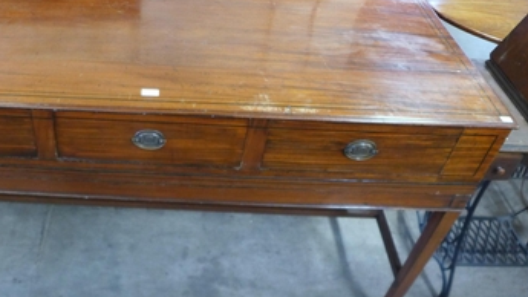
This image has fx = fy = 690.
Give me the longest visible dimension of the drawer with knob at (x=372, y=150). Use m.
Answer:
0.54 metres
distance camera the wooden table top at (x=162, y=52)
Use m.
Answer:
1.76 metres
